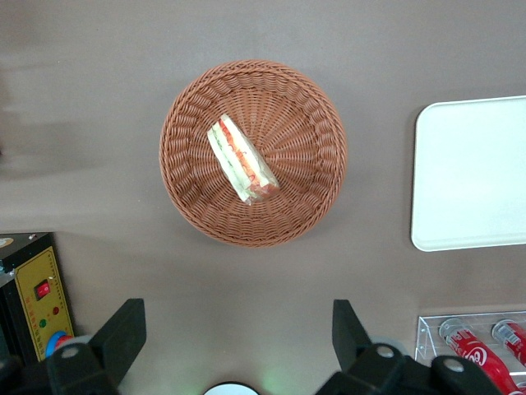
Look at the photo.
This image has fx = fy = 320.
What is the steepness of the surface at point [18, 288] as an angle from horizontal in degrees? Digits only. 89
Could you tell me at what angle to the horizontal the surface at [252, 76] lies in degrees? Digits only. 67
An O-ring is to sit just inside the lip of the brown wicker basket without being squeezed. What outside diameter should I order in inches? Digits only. 10.8
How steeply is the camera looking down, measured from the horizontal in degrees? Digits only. 75
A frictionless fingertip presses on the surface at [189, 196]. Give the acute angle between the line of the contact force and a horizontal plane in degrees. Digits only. 31
